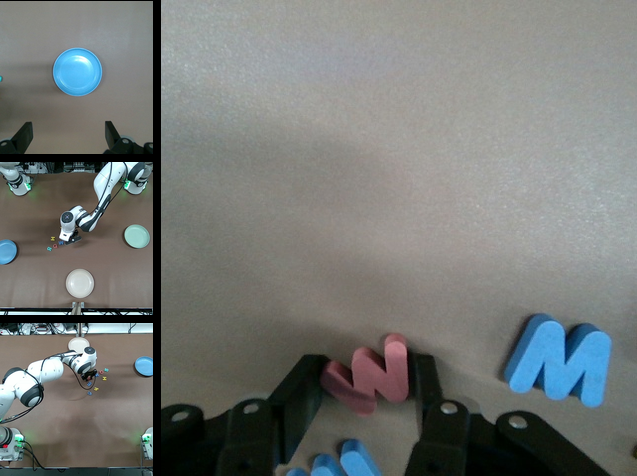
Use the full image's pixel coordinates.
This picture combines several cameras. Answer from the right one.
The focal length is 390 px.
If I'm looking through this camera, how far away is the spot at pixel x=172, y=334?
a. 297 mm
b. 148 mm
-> b
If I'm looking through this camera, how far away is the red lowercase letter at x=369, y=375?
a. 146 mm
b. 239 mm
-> a
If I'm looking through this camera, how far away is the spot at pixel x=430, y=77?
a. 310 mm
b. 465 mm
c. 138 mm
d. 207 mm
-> c
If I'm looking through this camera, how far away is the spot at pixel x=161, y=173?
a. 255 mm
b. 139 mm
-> b
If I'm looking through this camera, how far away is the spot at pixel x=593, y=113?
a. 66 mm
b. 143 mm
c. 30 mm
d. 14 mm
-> b
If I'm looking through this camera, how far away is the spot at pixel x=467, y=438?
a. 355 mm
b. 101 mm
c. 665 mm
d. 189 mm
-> b
